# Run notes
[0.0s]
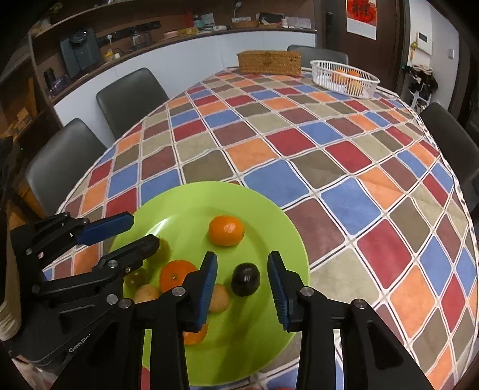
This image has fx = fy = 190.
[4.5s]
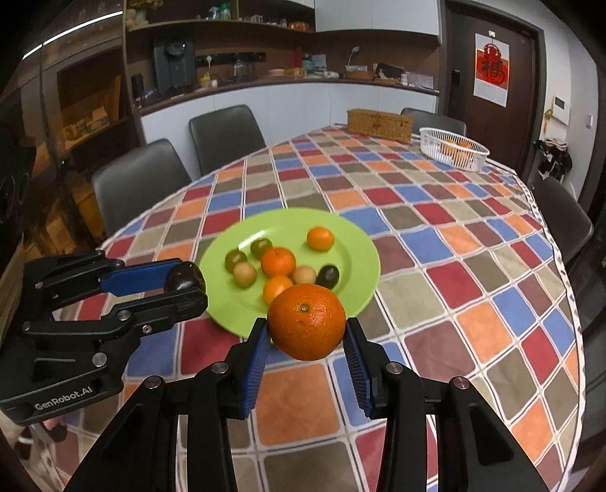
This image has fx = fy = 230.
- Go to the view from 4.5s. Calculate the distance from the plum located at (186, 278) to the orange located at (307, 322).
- 7 cm.
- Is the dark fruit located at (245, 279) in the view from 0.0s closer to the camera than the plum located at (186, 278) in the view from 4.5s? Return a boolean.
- False
